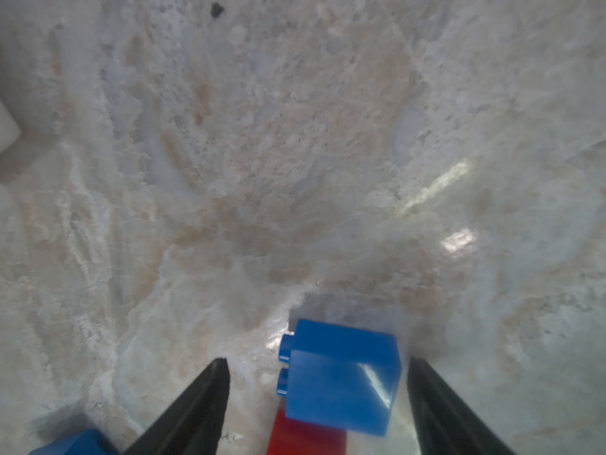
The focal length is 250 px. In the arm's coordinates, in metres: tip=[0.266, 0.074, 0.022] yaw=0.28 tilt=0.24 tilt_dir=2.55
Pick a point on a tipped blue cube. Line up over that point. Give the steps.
Tipped blue cube: at (340, 378)
Spot straight below the gripper: (316, 373)
Offset right in the picture ≈ 0.009 m
Offset up in the picture ≈ 0.004 m
Picture right, in the arm's axes = (cos(yaw), sin(yaw)) = (cos(0.28), sin(0.28)) = (0.961, 0.276)
Picture up, in the arm's axes = (-sin(yaw), cos(yaw)) = (-0.276, 0.961)
Move = offset right × picture right + offset up × picture up = 0.009 × (0.961, 0.276) + 0.004 × (-0.276, 0.961) = (0.008, 0.006) m
New position = tip + move = (0.266, 0.074) + (0.008, 0.006) = (0.274, 0.080) m
Length of the move = √(0.008² + 0.006²) = 0.010 m
Already lined up (within 0.02 m)? 0.010 < 0.02, so yes
